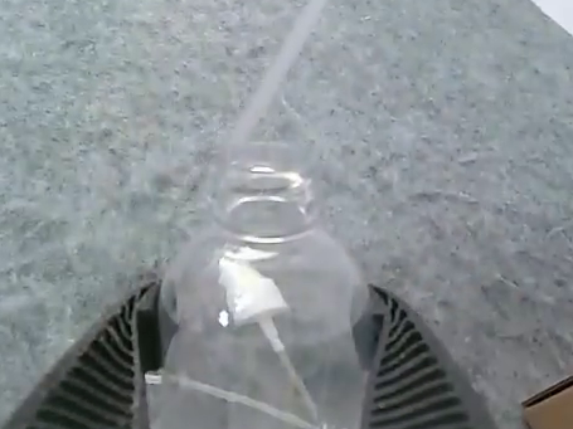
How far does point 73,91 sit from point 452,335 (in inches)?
8.19

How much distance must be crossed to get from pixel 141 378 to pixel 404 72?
0.888 ft

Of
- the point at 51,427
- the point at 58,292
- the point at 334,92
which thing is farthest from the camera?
the point at 334,92

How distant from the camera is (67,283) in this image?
226 millimetres

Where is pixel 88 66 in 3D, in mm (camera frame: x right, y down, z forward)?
(-98, -74, 281)

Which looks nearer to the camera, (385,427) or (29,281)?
(385,427)

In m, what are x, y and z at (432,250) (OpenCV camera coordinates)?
(0.069, 0.017, 0.270)

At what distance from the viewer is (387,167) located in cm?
28.8

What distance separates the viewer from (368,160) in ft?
0.945

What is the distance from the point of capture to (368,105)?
1.009 ft

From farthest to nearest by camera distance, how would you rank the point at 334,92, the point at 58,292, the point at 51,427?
the point at 334,92 > the point at 58,292 > the point at 51,427

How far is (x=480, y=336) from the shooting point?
0.252m

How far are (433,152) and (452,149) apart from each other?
12mm

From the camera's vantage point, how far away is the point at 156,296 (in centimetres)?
12.1

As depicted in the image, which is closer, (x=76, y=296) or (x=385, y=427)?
(x=385, y=427)

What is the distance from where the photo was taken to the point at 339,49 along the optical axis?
325 mm

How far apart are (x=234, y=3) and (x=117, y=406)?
11.13 inches

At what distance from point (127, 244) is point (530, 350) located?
0.596 feet

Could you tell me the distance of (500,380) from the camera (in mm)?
245

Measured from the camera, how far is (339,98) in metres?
0.305

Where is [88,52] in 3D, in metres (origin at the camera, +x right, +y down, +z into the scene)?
(-0.100, -0.082, 0.286)

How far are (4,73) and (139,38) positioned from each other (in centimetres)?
6.8
